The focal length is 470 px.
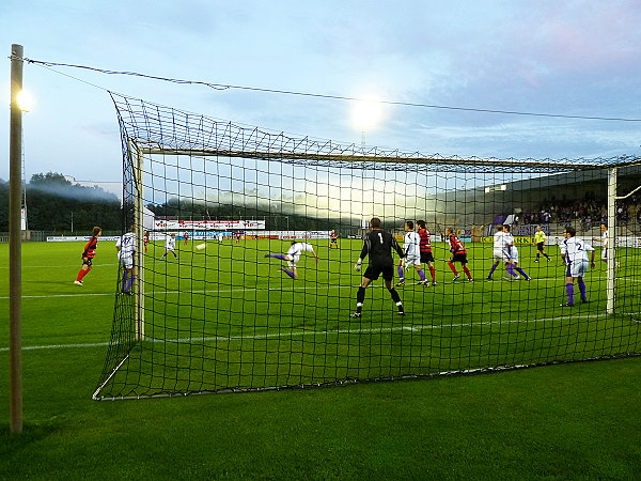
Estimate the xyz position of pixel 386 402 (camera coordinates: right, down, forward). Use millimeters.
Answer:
(635, 1565, 4527)

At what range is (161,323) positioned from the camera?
844cm

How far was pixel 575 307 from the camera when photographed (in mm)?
9594

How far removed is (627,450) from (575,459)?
46cm

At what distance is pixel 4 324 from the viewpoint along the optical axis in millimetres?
8031

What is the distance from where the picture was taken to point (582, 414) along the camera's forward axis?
419 centimetres

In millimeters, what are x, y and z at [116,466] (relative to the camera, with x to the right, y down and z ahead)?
(-1438, 1596, 3309)

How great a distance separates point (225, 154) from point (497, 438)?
433cm

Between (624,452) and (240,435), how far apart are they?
2923 millimetres

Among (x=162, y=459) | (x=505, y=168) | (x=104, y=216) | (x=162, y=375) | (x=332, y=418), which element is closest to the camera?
(x=162, y=459)

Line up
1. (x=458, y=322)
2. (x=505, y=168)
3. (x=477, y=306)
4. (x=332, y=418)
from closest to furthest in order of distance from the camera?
(x=332, y=418), (x=505, y=168), (x=458, y=322), (x=477, y=306)

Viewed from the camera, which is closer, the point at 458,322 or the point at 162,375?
the point at 162,375

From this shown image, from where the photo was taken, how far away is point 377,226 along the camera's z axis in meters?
9.28

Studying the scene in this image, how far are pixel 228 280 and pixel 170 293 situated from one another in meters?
3.35

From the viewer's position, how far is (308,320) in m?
8.62

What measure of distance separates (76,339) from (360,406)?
481cm

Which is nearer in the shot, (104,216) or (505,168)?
(505,168)

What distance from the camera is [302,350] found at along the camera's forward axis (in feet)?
21.3

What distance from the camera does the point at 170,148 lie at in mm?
6191

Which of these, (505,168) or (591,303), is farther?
(591,303)

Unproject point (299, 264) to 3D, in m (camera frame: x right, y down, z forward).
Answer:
(-0.94, 1.08, 21.11)

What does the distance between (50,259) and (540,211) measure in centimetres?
3079

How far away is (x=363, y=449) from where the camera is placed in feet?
11.7
